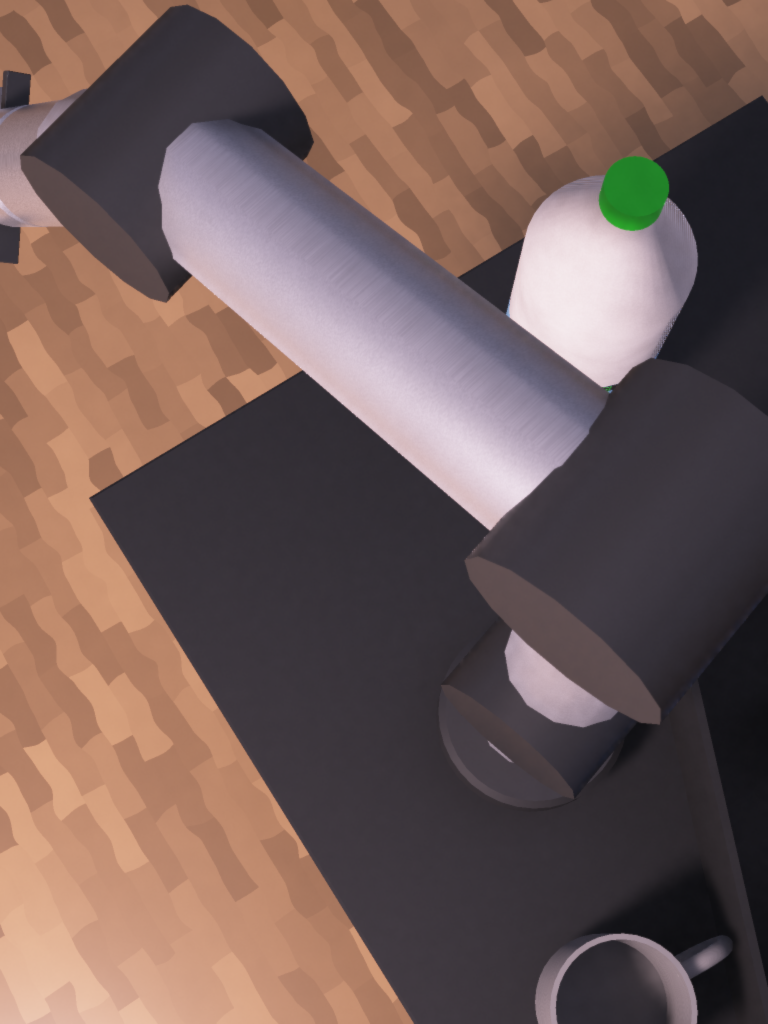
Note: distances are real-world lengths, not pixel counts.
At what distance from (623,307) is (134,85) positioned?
26.5 centimetres

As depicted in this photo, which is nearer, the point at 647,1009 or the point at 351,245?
the point at 351,245

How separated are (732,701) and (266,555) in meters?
0.30

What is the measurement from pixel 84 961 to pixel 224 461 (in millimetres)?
722

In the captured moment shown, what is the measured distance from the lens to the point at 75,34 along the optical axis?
180.6 cm

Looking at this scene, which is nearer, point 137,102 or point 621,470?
point 621,470

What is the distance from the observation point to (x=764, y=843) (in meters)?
0.98

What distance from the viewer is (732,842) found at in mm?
908

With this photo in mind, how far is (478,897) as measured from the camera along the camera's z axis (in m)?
0.97

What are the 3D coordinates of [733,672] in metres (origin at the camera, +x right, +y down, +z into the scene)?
(0.214, 0.098, 1.005)

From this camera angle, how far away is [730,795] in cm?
98.6

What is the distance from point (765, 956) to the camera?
37.91 inches

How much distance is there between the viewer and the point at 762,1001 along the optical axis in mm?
887

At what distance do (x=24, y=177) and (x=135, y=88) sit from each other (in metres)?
0.12

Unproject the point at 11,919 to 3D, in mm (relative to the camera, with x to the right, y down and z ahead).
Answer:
(-357, 391, 1570)

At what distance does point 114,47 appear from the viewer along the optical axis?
1803 millimetres

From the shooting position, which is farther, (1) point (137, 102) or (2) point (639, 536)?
(1) point (137, 102)
